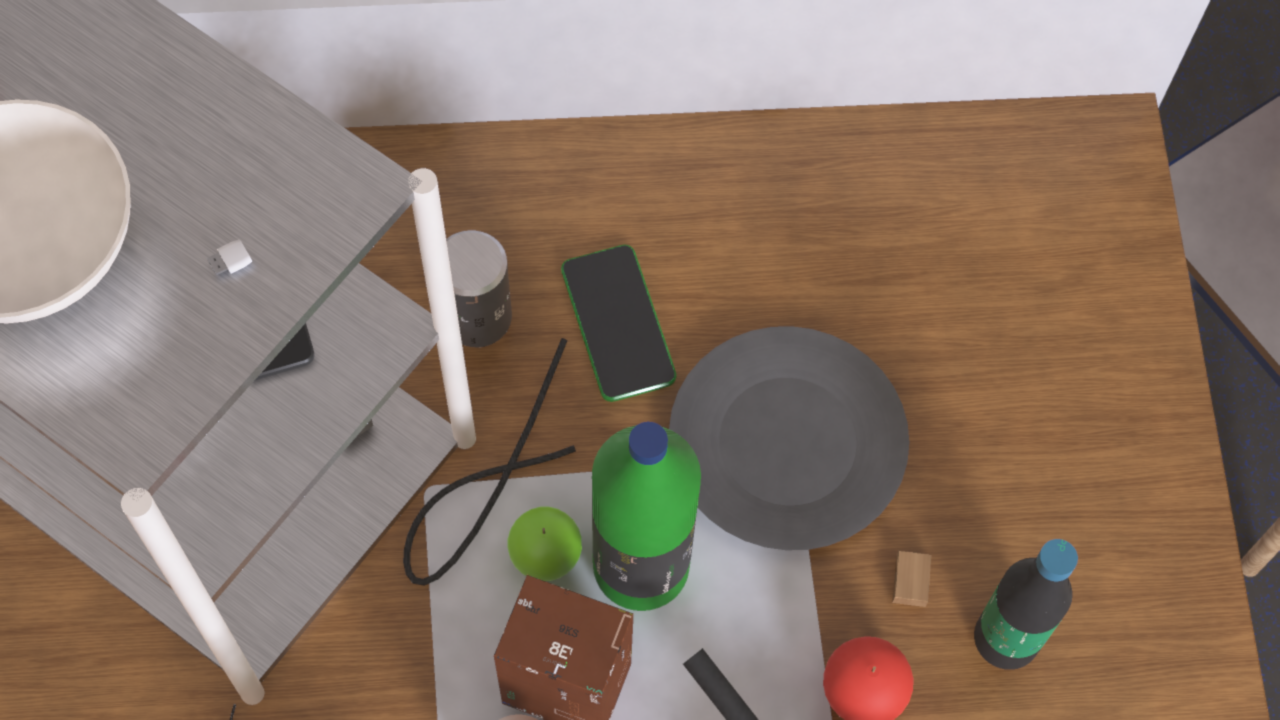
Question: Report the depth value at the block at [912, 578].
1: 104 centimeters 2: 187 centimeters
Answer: 2

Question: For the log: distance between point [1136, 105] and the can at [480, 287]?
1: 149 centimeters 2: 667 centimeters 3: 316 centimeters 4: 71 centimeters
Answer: 4

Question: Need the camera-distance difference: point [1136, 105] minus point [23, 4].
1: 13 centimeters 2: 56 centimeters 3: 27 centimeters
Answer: 2

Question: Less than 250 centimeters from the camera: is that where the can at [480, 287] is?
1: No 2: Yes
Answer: 2

